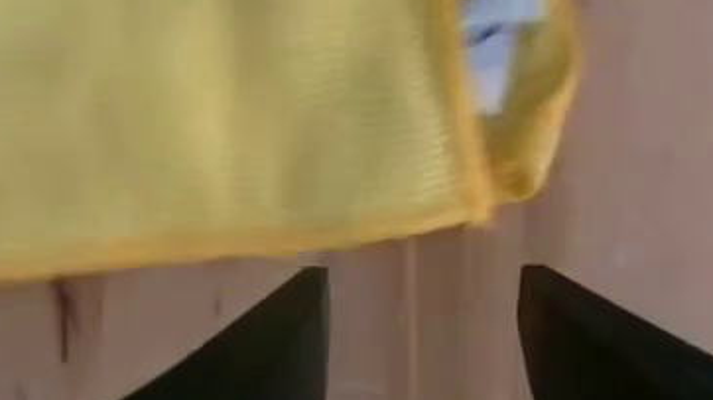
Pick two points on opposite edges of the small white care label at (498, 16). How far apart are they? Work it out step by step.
Actual size ~ 1.3 cm
Edges: (467, 1), (522, 27)
Size in the image = sqrt((522 - 467)**2 + (27 - 1)**2) = 61 px
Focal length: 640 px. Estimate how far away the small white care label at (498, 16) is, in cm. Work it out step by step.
Depth = focal length * actual size / size in the image = 640 * 1.3 / 61 = 13.6 cm
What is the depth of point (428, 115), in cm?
13.6
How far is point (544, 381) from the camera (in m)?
0.094
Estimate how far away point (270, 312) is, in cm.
8.6
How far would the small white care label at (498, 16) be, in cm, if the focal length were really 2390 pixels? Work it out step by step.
Depth = focal length * actual size / size in the image = 2390 * 1.3 / 61 = 50.9 cm
